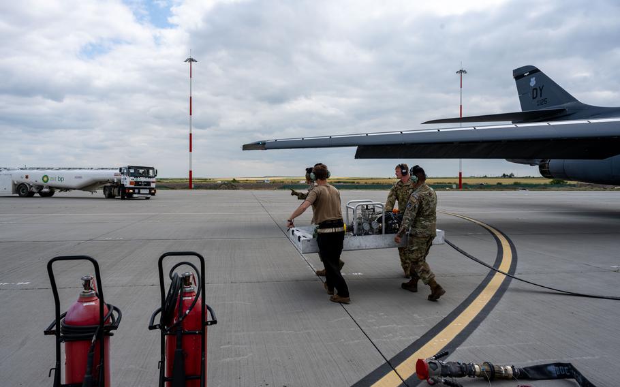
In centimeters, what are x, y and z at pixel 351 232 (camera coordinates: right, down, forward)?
(78, 74, 782)

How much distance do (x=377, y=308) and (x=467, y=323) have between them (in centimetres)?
116

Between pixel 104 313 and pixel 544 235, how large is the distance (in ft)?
42.0

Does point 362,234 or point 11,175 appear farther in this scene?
point 11,175

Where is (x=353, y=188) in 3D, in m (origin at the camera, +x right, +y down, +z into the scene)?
(5.48, -0.64, 51.56)

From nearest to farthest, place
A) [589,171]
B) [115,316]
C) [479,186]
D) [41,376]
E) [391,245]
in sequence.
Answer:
[41,376]
[115,316]
[391,245]
[589,171]
[479,186]

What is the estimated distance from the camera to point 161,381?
289 centimetres

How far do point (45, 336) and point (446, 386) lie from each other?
430 cm

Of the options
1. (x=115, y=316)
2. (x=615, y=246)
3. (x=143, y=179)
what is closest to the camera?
(x=115, y=316)

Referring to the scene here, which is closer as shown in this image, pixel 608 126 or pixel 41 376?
pixel 41 376

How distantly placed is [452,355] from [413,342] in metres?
0.47

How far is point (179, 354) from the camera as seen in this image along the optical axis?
116 inches

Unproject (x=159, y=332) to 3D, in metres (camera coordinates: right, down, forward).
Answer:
(-1.73, 1.59, 4.73)

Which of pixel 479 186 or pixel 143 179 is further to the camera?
pixel 479 186

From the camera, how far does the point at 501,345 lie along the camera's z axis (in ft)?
14.3

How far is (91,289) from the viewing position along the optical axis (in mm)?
2986

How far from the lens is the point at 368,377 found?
12.1ft

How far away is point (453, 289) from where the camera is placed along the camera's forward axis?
6555mm

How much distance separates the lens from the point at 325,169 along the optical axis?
5.86 m

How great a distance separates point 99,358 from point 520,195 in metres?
37.7

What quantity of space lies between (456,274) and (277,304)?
11.9ft

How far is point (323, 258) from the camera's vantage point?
19.2 feet

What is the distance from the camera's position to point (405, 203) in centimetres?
767
